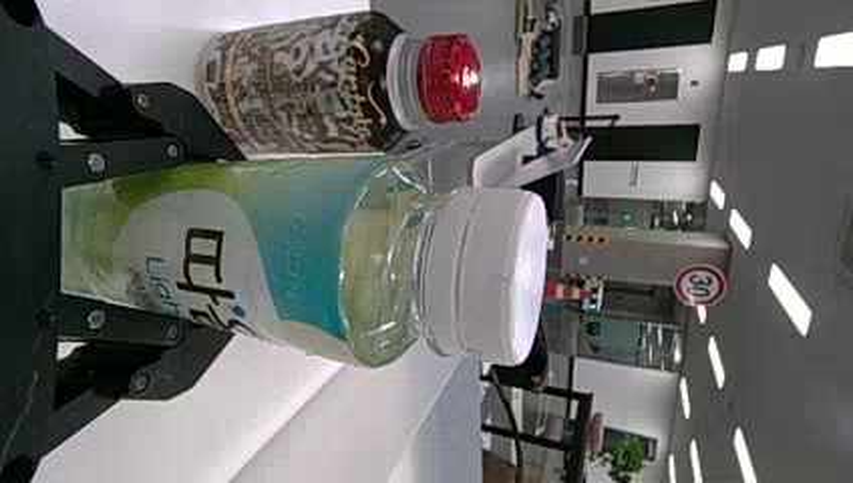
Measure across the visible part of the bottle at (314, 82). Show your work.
True size ~ 13.6 cm
Edges: (202, 85), (479, 80)
Apparent size = sqrt((479 - 202)**2 + (85 - 80)**2) = 277 px
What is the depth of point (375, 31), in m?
0.188
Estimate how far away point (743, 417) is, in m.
5.519
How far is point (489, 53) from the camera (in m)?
3.594
